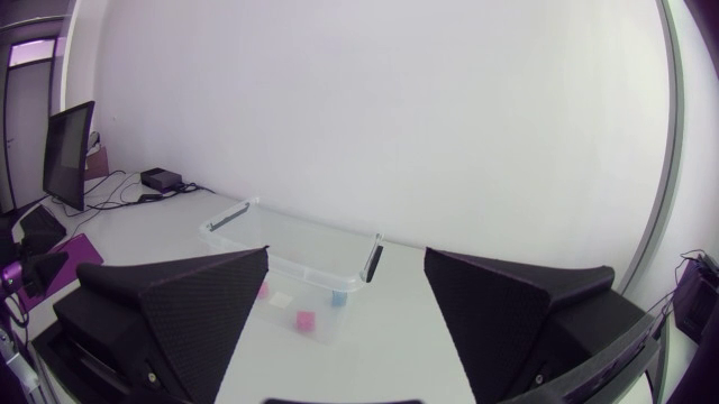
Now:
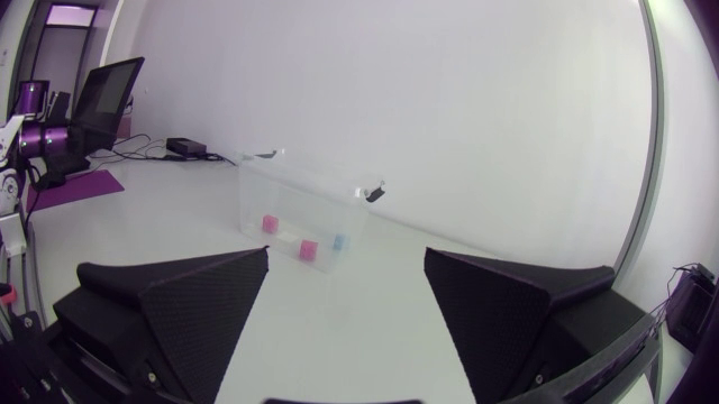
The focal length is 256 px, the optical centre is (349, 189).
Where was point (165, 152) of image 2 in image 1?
[141, 190]
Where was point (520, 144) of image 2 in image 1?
[527, 149]
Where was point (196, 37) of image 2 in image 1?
[153, 55]
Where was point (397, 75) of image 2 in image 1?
[379, 79]
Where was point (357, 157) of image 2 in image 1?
[344, 178]
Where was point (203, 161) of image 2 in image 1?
[181, 194]
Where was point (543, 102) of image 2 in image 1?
[550, 99]
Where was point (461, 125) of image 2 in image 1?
[459, 133]
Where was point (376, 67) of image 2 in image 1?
[354, 72]
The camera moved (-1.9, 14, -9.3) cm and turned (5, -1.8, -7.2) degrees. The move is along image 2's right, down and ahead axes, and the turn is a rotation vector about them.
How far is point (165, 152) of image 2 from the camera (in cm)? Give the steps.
In image 1: (141, 190)
Lens distortion: too large to triangulate
Depth ≈ 101.4 cm
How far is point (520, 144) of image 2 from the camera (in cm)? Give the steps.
In image 1: (527, 149)
Lens distortion: too large to triangulate
Depth ≈ 64.0 cm
